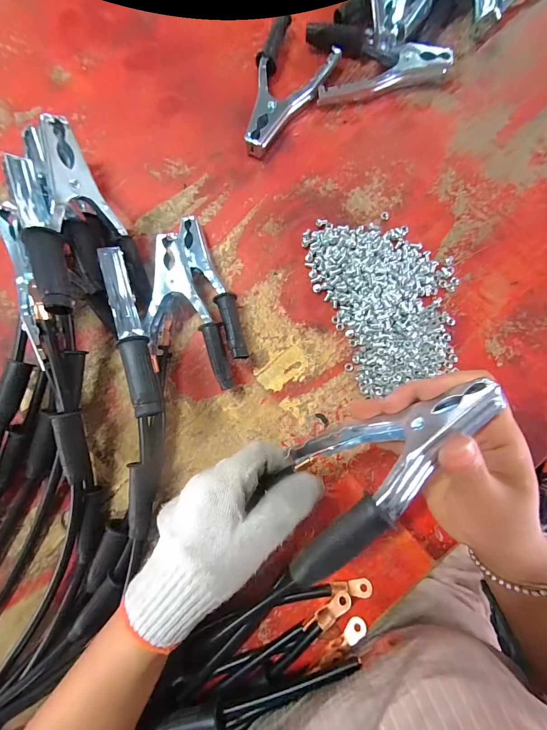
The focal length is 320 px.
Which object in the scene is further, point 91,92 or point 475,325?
point 91,92

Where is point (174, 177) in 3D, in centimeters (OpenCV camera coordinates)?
(-10.3, -19.6, 33.7)

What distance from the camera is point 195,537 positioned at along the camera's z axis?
0.645 feet

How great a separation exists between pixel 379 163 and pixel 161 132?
23.3 centimetres

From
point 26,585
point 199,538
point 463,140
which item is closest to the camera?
point 199,538

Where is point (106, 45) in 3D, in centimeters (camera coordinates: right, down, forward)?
(-18.5, -35.2, 35.6)

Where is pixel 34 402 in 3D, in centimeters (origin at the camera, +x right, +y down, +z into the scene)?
(-22.4, 3.5, 30.2)

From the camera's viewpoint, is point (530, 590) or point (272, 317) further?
point (272, 317)

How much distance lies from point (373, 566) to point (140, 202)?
42.3cm

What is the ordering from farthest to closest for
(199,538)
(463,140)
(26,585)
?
(463,140) → (26,585) → (199,538)

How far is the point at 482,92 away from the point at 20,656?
710mm

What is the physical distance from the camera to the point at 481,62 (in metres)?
0.35

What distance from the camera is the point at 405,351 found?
30.2 centimetres

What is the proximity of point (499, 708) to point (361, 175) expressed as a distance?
398mm

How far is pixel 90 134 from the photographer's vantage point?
343 millimetres

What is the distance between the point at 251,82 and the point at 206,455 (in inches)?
15.28

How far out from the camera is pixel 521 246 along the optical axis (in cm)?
32.7

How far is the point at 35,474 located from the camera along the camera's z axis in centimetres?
29.8

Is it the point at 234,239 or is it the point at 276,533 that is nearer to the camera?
the point at 276,533

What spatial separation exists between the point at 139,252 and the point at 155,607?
303 mm

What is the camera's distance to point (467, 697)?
0.498ft

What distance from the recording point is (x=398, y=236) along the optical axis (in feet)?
1.06

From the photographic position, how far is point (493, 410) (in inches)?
6.69
